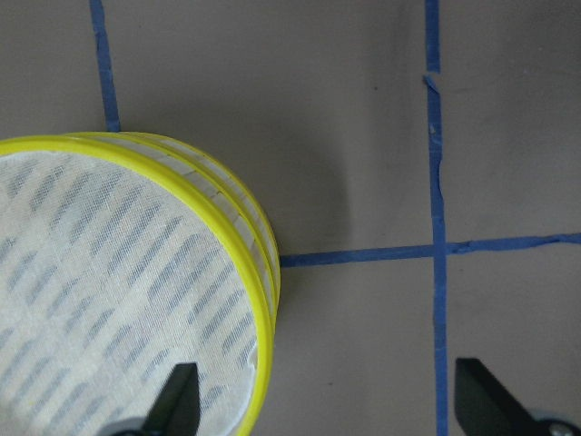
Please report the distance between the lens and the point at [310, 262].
Maybe 30.6 centimeters.
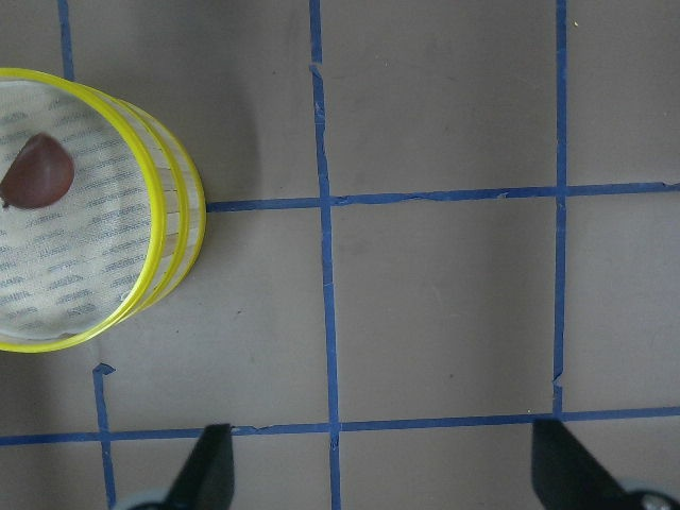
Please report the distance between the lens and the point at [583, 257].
Maybe 50.1 centimeters.
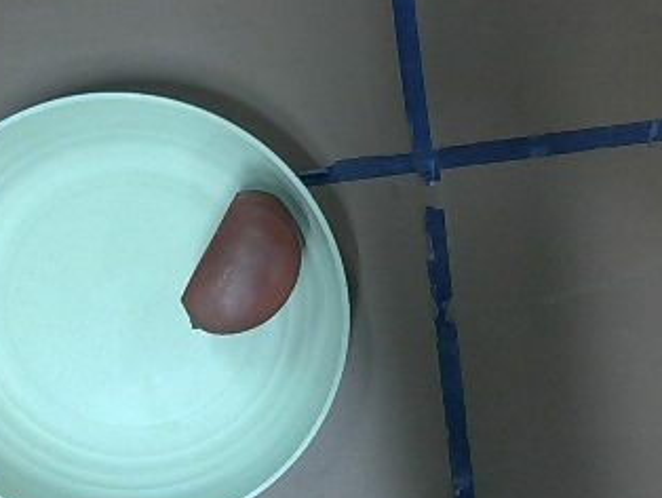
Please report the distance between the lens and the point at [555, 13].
Maybe 43.8 centimeters.
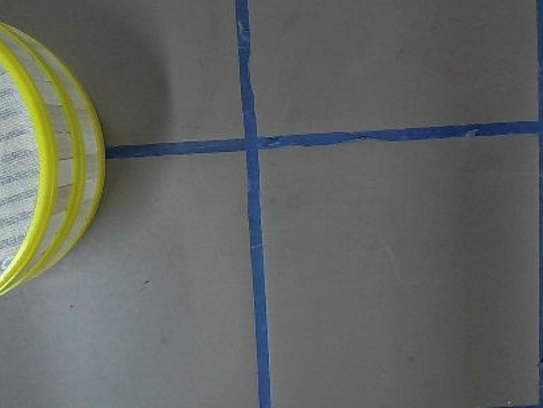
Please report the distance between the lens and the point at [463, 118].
Maybe 50.0 centimeters.
